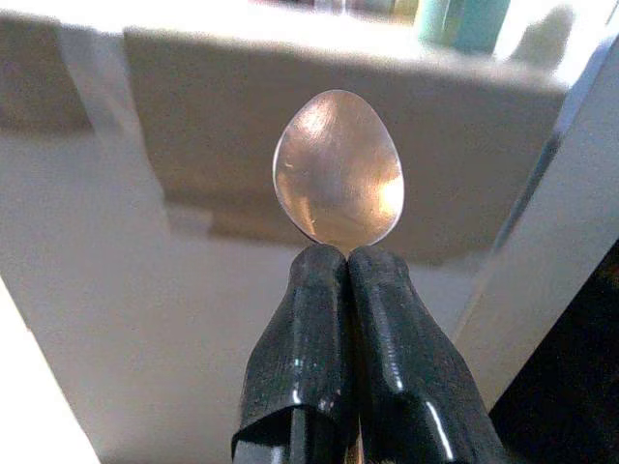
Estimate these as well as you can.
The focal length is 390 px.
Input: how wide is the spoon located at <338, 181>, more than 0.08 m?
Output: No.
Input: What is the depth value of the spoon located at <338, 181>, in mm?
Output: Around 129 mm.
